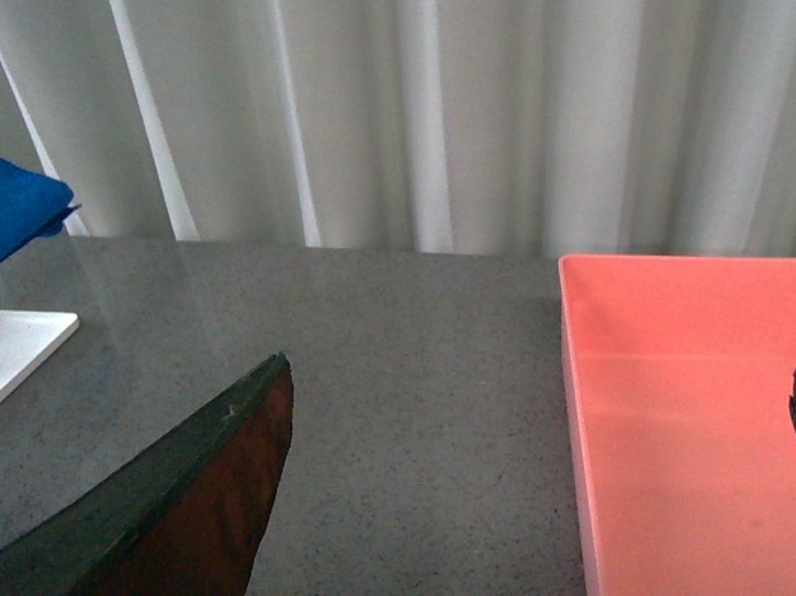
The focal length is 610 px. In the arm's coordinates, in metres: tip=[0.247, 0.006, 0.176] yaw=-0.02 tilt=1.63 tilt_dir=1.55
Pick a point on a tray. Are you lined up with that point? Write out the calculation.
Tray: at (701, 501)
Going straight down, the gripper lands: below the picture
Offset right in the picture ~ 0.135 m
Offset up in the picture ~ 0.214 m
Picture right, in the arm's axes = (cos(yaw), sin(yaw)) = (cos(-0.02), sin(-0.02)) = (1.000, -0.020)
Picture up, in the arm's axes = (-sin(yaw), cos(yaw)) = (0.020, 1.000)
Move = offset right * picture right + offset up * picture up = 0.135 * (1.000, -0.020) + 0.214 * (0.020, 1.000) = (0.139, 0.211) m
Goal = tip + move = (0.247, 0.006) + (0.139, 0.211) = (0.386, 0.217) m
Length of the move = sqrt(0.139**2 + 0.211**2) = 0.253 m
Lined up (within 0.02 m)? 0.253 >= 0.02, so no
